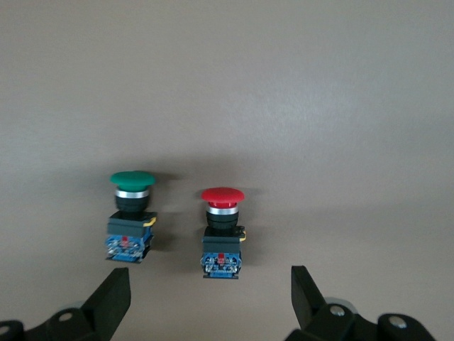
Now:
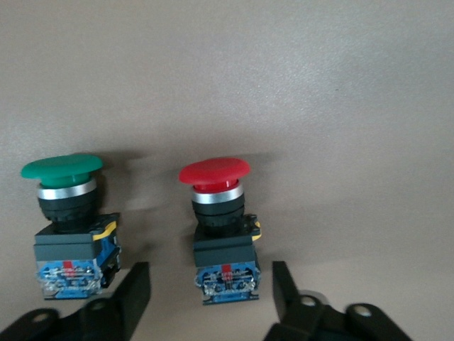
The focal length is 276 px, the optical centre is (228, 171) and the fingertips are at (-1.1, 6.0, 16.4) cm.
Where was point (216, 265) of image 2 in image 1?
[215, 253]
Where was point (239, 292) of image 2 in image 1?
[226, 272]
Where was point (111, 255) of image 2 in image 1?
[148, 239]
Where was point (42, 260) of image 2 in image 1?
[110, 233]
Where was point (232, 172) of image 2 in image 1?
[233, 198]
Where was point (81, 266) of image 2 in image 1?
[133, 241]
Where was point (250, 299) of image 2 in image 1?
[233, 278]
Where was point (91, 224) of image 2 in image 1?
[142, 216]
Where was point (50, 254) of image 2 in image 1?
[115, 230]
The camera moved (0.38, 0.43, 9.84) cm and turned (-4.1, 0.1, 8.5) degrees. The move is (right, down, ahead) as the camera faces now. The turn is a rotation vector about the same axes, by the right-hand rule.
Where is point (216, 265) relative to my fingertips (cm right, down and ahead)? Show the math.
Same point in image 1: (215, 253)
Lens distortion: small
Without the rotation = (215, 253) rotated by (4.1, -0.1, -8.5) degrees = (225, 233)
Shift in y = 233 − 265 = -32 px
Pixels from centre = 233 − 171 = 62 px
Depth = (focal length × move down − pixels from centre × move ahead) / shift = (276 × 0.43 − 62 × 9.84) / (-32) = (118.68 − 610.08) / (-32) = -491.4 / (-32) = 15.4 cm
Right of the camera = (x − centre x) × depth / focal length = (216 − 228) × 15.4 / 276 = -0.7 cm
Down from the camera = (y − centre y) × depth / focal length = (265 − 171) × 15.4 / 276 = 5.2 cm
From the fingertips = (right, down, depth) − fingertips = (-0.7, 5.2, 15.4) − (-1.1, 6.0, 16.4) = (0.4, -0.8, -1.0) cm
Between the fingers? yes
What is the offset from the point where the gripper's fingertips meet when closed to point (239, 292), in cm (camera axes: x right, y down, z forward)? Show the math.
Same point in image 1: (226, 272)
Lens distortion: small
Without the rotation = (226, 272) rotated by (4.1, -0.1, -8.5) degrees = (239, 249)
Shift in y = 249 − 292 = -43 px
Pixels from centre = 249 − 171 = 78 px
Depth = (focal length × move down − pixels from centre × move ahead) / shift = (276 × 0.43 − 78 × 9.84) / (-43) = (118.68 − 767.52) / (-43) = -648.84 / (-43) = 15.1 cm
Right of the camera = (x − centre x) × depth / focal length = (239 − 228) × 15.1 / 276 = 0.6 cm
Down from the camera = (y − centre y) × depth / focal length = (292 − 171) × 15.1 / 276 = 6.6 cm
From the fingertips = (right, down, depth) − fingertips = (0.6, 6.6, 15.1) − (-1.1, 6.0, 16.4) = (1.7, 0.6, -1.3) cm
Between the fingers? yes
